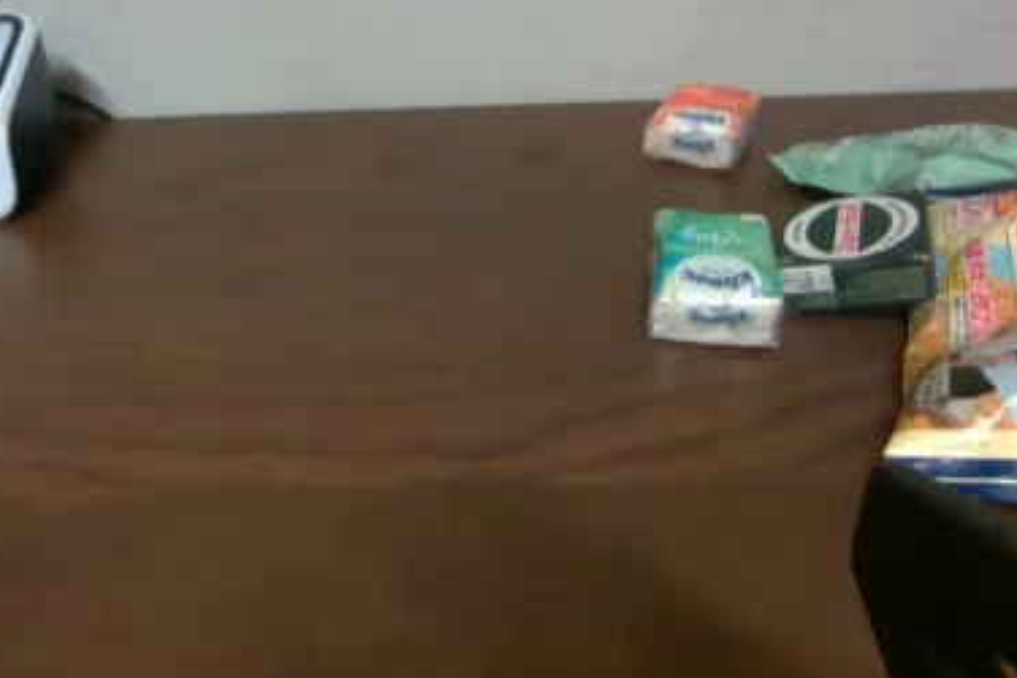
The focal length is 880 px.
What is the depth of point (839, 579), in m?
0.279
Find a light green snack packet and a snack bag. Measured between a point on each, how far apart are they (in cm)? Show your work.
Light green snack packet: pixel (939, 158), depth ≈ 48.0 cm
Snack bag: pixel (703, 120), depth ≈ 51.8 cm
Offset across the image ≈ 12.0 cm
Depth offset = 51.8 - 48.0 = 3.8 cm
Straight-line distance = √(offset across the image² + depth offset²) = √(12.0² + 3.8²) = 12.6 cm
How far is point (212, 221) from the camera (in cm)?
49.1
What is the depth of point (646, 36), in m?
0.594
